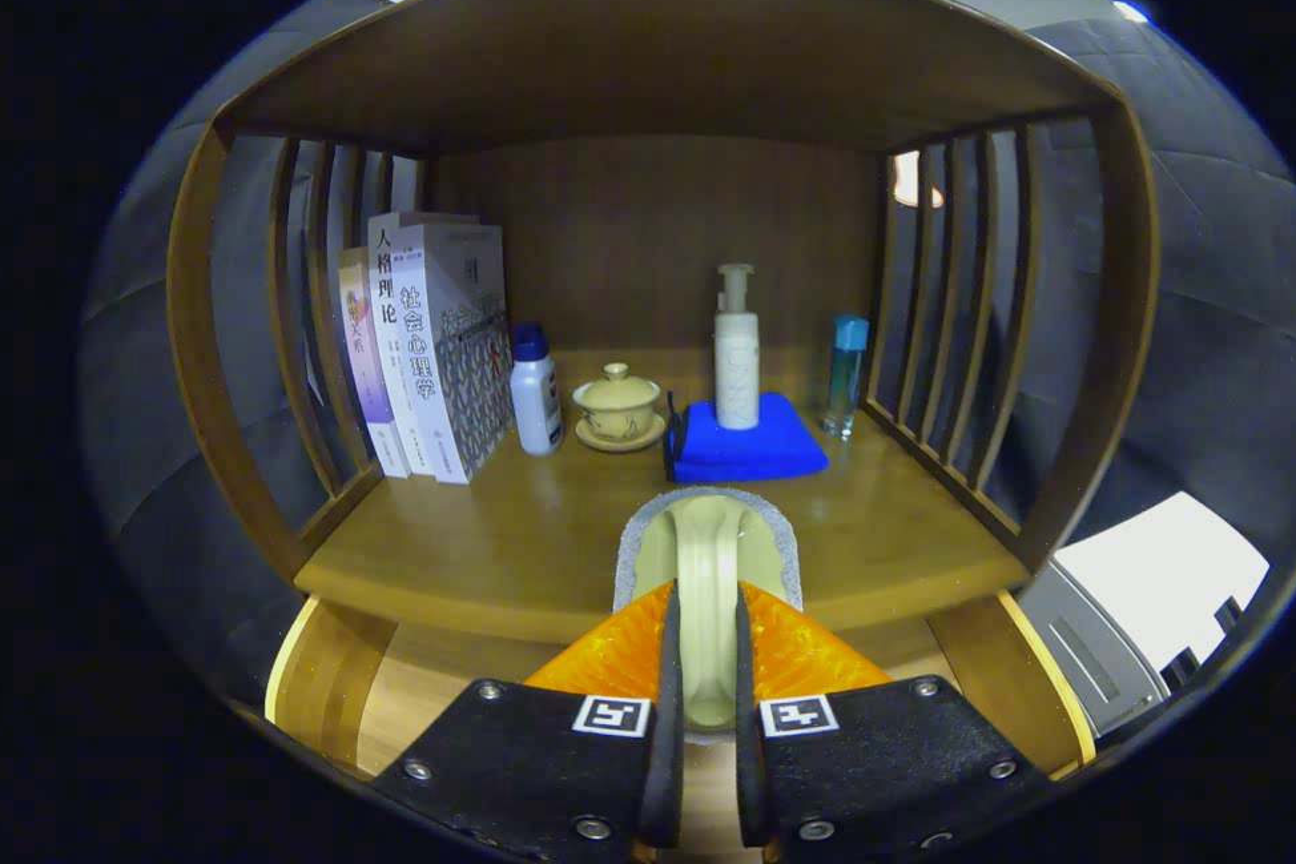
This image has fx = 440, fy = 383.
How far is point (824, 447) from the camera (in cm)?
41.8
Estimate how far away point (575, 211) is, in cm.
40.4
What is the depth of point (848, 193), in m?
0.424
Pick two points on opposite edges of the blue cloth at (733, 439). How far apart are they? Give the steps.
Real size ≈ 11.6 cm
Edge pixels: (685, 443), (808, 433)
Size in the image = √((808 - 685)² + (443 - 433)²) = 123 px
